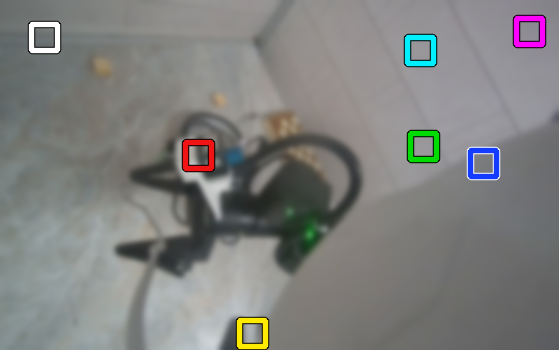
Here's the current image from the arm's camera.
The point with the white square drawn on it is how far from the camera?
~44.0 cm
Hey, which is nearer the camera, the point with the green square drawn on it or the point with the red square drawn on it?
the point with the red square drawn on it
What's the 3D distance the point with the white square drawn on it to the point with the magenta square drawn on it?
~93.8 cm
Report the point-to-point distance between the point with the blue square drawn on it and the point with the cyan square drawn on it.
~66.7 cm
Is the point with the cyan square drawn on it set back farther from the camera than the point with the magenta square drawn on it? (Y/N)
Y
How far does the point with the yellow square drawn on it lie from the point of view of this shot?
~50.0 cm
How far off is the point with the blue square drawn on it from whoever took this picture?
~9.3 cm
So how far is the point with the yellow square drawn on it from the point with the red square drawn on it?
~44.6 cm
